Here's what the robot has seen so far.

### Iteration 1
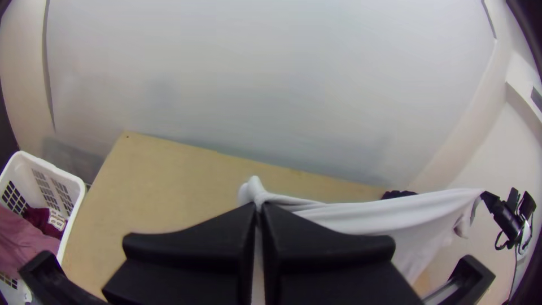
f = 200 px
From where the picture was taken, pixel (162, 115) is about 519 mm away.
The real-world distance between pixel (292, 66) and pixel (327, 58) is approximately 97 mm.

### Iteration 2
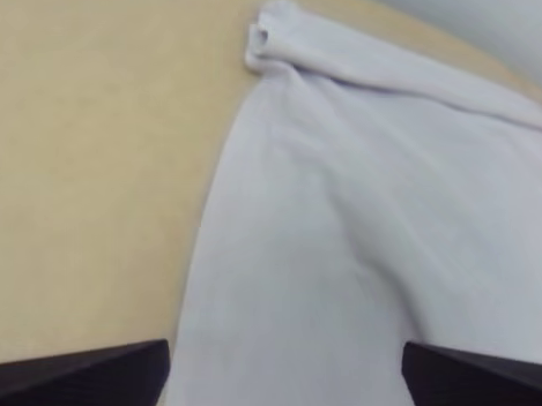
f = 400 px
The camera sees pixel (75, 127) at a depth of 258 mm.
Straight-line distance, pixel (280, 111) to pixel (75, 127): 152 mm.
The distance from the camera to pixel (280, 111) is 301 mm.

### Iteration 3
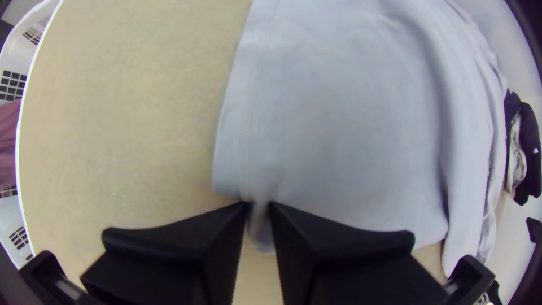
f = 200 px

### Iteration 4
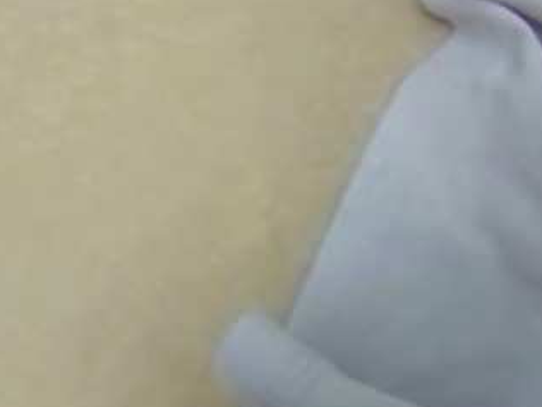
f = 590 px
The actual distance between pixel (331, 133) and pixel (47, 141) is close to 88 mm.
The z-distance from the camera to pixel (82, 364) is 160 mm.
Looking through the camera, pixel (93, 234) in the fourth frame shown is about 169 mm away.
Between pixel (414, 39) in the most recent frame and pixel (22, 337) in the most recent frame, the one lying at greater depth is pixel (414, 39) in the most recent frame.
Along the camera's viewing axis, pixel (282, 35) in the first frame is 401 mm out.
